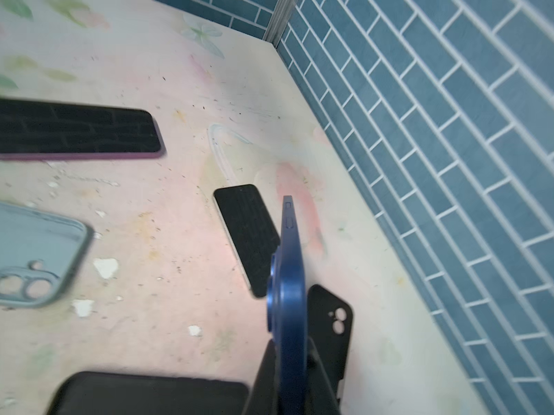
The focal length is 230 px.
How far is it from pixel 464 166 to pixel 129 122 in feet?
1.689

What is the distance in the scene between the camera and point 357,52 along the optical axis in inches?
20.39

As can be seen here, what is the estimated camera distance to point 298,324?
0.198ft

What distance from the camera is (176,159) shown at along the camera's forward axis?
1.071 ft

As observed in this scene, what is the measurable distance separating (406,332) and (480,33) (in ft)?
1.506

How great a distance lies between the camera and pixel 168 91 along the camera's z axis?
15.05 inches

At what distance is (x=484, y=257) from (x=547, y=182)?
0.447ft

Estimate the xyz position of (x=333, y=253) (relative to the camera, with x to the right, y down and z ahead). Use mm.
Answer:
(95, 73, 383)

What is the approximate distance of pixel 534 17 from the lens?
0.314m

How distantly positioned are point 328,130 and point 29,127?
0.532 meters

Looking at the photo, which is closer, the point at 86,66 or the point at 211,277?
the point at 211,277

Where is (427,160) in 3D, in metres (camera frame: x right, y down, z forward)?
(0.285, -0.083, 0.435)

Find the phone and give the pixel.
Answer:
(289, 258)

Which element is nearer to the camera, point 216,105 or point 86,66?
point 86,66

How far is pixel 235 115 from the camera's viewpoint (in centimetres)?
43.4

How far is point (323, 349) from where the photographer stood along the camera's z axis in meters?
0.286

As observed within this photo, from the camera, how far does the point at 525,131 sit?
331mm

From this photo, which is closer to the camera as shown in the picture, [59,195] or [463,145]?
[59,195]
